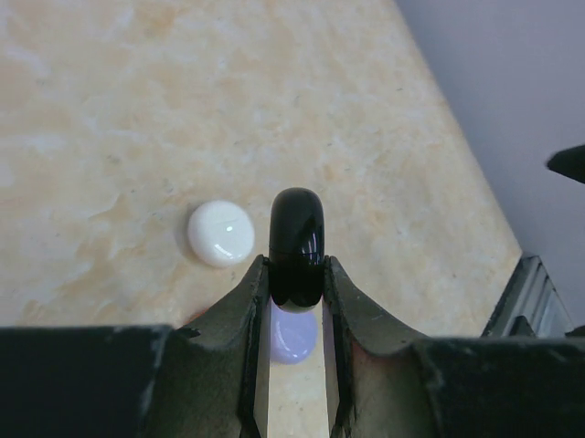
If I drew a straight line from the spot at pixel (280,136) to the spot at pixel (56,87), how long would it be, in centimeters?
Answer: around 18.3 centimeters
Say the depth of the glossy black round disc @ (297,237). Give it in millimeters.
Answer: around 123 millimeters
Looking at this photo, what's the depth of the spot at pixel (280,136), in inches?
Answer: around 13.6 inches
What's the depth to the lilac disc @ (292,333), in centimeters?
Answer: around 25.7 centimeters
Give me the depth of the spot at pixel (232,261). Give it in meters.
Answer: around 0.249 meters
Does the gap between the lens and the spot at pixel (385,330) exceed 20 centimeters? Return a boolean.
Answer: false
